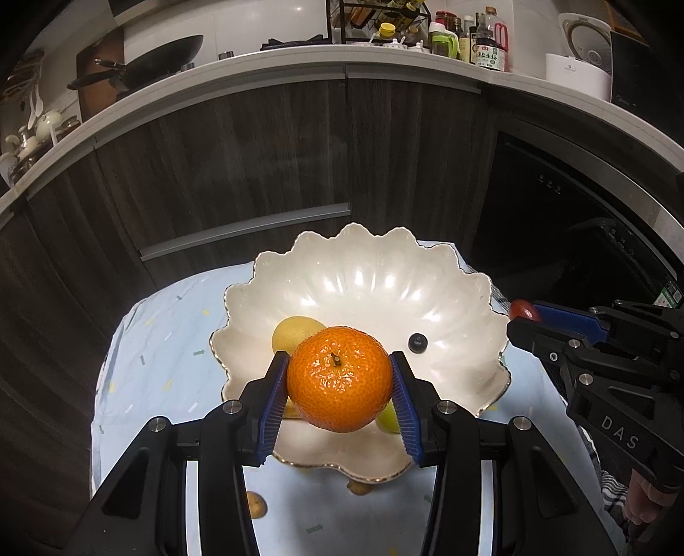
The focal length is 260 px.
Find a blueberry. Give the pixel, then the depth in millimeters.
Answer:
[417, 342], 265 millimeters

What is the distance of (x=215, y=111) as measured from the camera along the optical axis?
1.293ft

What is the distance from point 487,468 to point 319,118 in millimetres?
626

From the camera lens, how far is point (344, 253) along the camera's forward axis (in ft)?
1.090

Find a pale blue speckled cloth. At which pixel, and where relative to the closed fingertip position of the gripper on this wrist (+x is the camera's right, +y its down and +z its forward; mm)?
(162, 376), offset (-214, 68, 124)

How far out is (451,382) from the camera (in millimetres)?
234

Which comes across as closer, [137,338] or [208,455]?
[208,455]

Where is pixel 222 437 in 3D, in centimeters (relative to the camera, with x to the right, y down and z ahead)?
(-3.3, 4.1, 6.1)

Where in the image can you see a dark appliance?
(576, 222)

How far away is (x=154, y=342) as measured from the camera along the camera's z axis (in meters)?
0.288

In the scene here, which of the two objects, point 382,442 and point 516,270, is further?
point 516,270

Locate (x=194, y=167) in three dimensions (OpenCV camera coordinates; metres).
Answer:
(-0.313, -0.270, 0.464)

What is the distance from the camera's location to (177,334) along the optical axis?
30.0 cm

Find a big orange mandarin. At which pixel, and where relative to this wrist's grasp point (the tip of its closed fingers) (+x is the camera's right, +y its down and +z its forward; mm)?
(340, 377), offset (1, -3, -37)

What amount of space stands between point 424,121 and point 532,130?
0.267 m

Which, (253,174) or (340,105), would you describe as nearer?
(340,105)

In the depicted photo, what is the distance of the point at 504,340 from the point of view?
204 mm

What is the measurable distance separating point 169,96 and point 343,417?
599mm

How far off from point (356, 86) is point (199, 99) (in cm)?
32.3

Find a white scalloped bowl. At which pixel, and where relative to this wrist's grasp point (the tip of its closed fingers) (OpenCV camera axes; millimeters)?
[452,299], offset (131, -25, 152)

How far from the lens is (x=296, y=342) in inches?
8.91

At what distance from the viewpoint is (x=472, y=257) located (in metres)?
0.790
